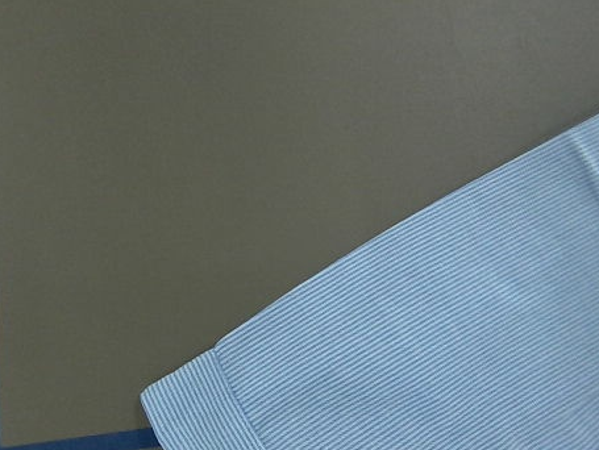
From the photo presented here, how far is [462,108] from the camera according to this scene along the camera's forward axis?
14.66 inches

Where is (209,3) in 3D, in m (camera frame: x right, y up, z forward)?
(-0.053, 0.129, 0.364)

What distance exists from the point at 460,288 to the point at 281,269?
0.326 ft

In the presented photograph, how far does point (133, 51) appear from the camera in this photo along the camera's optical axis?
349 mm

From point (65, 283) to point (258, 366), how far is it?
109mm

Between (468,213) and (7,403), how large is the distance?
26.6 centimetres

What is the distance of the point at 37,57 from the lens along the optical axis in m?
0.340

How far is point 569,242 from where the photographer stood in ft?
1.182

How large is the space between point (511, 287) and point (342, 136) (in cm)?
12.7

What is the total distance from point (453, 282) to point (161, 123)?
18.4 cm

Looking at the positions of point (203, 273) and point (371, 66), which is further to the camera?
point (371, 66)

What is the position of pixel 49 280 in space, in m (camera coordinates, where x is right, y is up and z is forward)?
(-0.130, -0.029, 0.310)

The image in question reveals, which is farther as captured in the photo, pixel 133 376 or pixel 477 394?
pixel 477 394

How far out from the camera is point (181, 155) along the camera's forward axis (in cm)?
33.8

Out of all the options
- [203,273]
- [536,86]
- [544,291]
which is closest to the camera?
[203,273]

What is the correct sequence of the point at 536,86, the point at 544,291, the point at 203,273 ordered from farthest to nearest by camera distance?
1. the point at 536,86
2. the point at 544,291
3. the point at 203,273

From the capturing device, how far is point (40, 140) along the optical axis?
0.328 m

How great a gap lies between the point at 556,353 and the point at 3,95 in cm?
33.6

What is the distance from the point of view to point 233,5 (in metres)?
0.366

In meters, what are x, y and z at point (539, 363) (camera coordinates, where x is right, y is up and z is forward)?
(0.132, -0.077, 0.340)

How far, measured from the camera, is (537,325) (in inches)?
13.61

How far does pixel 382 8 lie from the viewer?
38.1 cm
